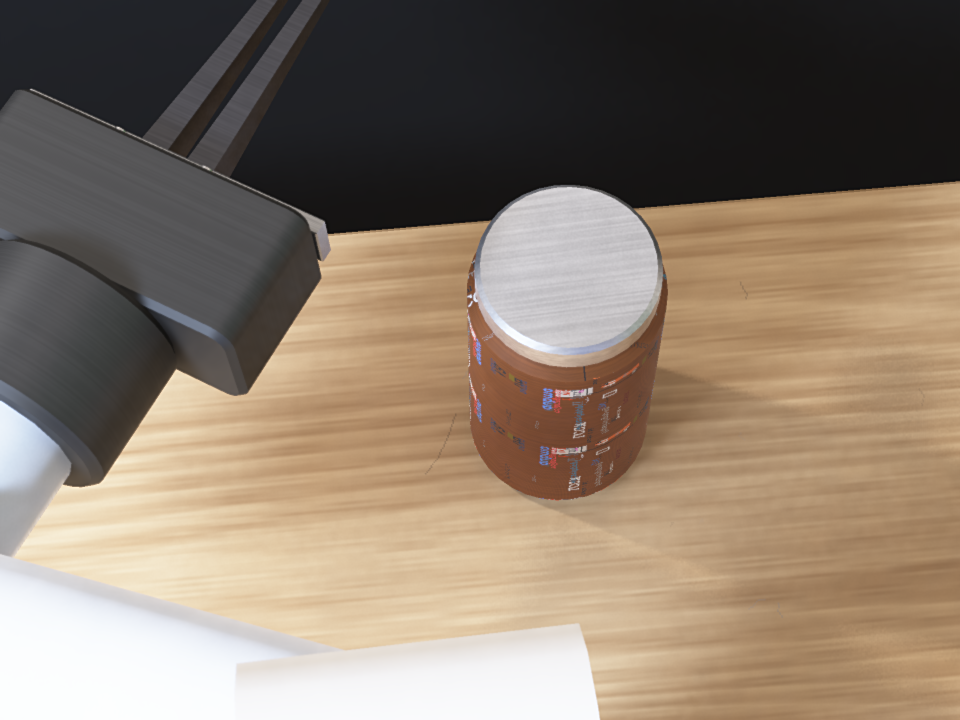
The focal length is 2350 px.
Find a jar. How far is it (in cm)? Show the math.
Position in the image: (563, 340)
Endpoints: (468, 342), (660, 342)
Size in the image = 660 − 468 = 192 px
Physical size ≈ 7.2 cm
Distance = focal length × physical size / size in the image = 2350 × 7.2 / 192 = 88.1 cm
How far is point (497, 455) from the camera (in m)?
0.955
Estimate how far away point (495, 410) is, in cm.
91.3
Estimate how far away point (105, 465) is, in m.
0.751
